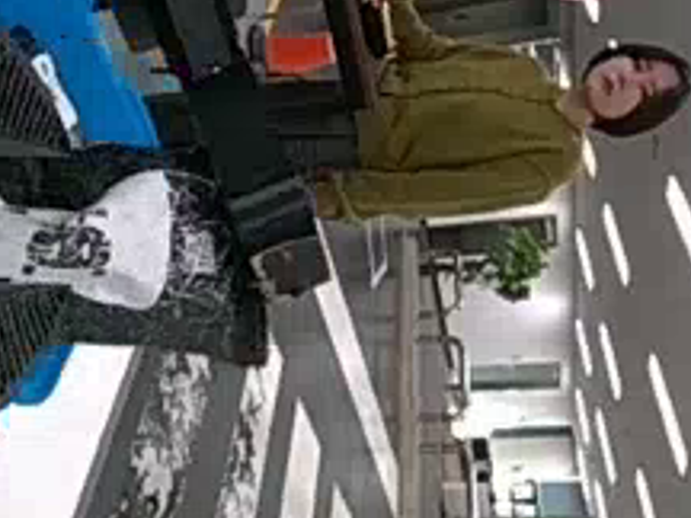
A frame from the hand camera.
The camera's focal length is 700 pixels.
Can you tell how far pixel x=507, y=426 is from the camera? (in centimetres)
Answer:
I'd say 902.4 cm.
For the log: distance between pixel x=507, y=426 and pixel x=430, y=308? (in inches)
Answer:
Around 68.4 in, point to point.
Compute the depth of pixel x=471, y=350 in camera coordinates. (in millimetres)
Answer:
Its depth is about 9261 mm.
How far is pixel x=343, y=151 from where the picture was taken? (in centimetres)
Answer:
Looks like 148.2 cm.
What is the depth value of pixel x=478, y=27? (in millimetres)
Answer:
Maybe 7993 mm.
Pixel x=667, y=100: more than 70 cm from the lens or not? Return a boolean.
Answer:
True
